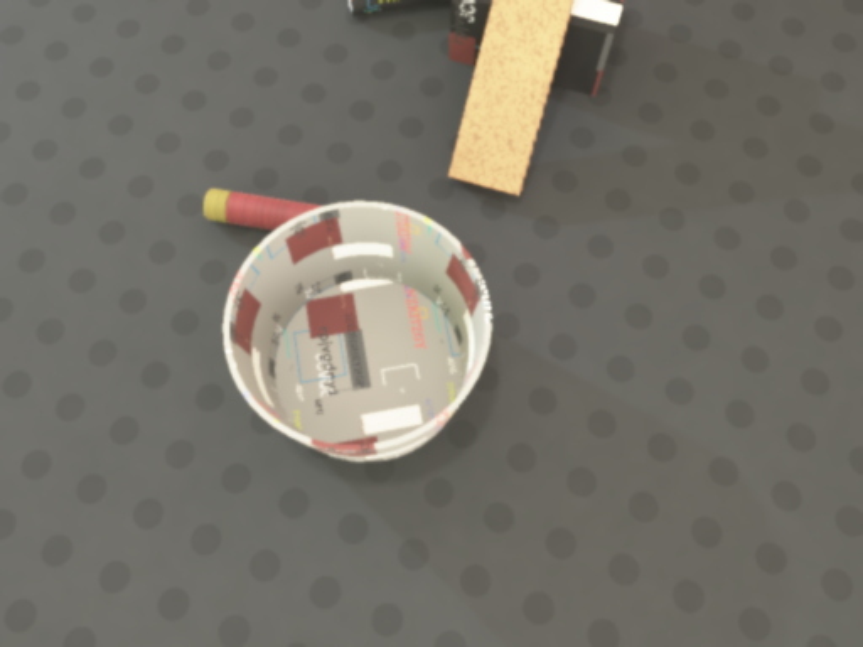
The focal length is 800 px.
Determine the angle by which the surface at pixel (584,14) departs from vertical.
Approx. 90 degrees
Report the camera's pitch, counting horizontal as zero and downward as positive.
Approx. 69 degrees
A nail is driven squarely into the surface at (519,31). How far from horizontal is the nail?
Approx. 56 degrees
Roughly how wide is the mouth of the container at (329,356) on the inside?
Approx. 5 in
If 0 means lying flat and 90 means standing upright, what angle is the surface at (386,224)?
Approx. 83 degrees
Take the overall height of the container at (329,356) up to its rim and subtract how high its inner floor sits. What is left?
Approx. 3 in
